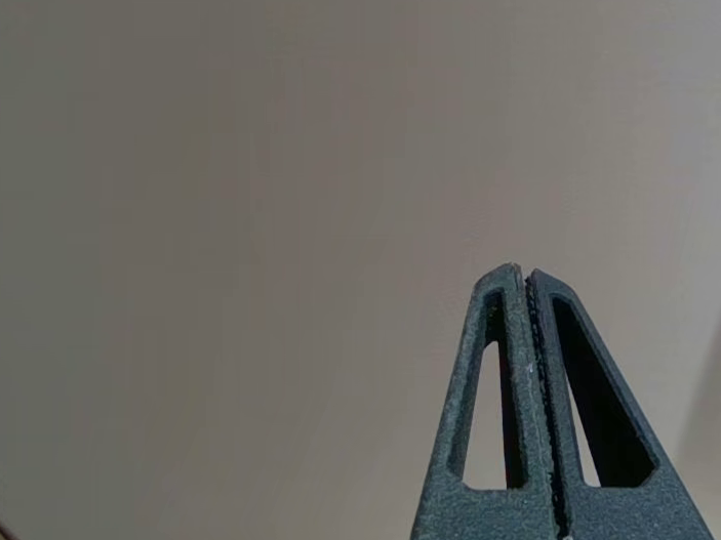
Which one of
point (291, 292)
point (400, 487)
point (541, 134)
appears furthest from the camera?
point (400, 487)

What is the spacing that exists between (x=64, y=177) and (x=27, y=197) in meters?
0.032

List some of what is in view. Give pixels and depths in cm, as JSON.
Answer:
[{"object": "bare door panel", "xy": [319, 194], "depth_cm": 45.7}]

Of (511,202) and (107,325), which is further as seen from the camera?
(107,325)

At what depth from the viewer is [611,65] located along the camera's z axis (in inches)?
15.14

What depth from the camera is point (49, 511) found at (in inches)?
27.82

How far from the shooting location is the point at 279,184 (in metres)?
0.455

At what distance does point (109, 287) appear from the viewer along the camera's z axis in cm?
52.0

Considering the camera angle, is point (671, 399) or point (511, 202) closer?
point (511, 202)

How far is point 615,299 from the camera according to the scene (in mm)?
487

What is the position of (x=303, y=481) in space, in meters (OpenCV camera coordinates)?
(-0.055, 0.204, 0.651)

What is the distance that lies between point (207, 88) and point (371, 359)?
238 mm

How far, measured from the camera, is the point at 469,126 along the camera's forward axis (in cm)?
41.7

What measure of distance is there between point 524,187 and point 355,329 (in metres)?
0.175

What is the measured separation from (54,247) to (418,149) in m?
0.265

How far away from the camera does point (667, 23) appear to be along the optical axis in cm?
36.7

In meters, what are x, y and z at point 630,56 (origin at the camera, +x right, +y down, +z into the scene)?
(0.158, -0.126, 0.381)

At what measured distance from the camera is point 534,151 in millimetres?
423
